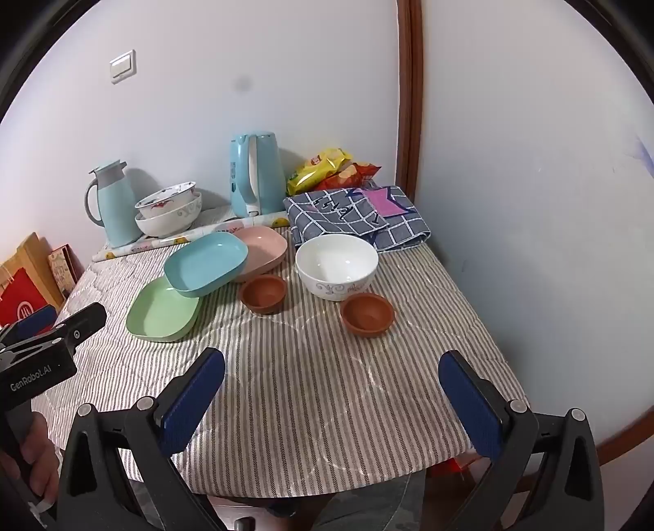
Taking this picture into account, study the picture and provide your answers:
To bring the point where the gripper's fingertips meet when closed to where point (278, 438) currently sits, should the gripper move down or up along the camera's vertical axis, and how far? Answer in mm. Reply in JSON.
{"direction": "down", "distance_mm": 137}

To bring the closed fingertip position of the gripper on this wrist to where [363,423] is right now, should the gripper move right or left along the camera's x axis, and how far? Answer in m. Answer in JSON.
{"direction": "right", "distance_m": 0.033}

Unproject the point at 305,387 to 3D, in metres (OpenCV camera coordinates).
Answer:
(-0.031, 0.129, 0.278)

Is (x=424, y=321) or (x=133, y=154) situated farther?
(x=133, y=154)

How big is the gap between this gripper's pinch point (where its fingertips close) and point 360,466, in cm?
17.6

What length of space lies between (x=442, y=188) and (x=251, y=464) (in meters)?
0.686

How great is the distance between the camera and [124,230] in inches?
20.17

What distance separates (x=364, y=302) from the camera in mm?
353

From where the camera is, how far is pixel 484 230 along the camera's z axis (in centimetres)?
45.5

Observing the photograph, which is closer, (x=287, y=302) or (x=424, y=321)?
(x=424, y=321)

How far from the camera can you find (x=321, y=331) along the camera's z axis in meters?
0.342

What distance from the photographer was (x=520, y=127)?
27.7 cm

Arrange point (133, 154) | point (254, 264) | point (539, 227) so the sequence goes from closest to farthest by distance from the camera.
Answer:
1. point (539, 227)
2. point (254, 264)
3. point (133, 154)

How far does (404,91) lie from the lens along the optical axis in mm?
544

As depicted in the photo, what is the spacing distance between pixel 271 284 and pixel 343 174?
31.3 centimetres

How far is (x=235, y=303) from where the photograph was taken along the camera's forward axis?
383 mm

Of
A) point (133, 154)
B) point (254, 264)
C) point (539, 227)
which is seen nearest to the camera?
point (539, 227)

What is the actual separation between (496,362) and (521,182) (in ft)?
0.991

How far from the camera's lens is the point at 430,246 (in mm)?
702

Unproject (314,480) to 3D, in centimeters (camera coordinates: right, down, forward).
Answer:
(-1.8, 20.4, 19.4)

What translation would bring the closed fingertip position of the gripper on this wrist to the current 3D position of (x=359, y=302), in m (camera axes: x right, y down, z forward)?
(0.037, -0.002, 0.223)

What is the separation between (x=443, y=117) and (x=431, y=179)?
18.7cm

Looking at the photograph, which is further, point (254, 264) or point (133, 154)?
point (133, 154)

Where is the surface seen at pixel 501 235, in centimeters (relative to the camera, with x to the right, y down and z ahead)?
(32.9, -8.4, 40.5)

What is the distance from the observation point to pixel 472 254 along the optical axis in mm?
514

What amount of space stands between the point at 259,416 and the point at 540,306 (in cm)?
46.1

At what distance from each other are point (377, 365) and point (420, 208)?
1.885 ft
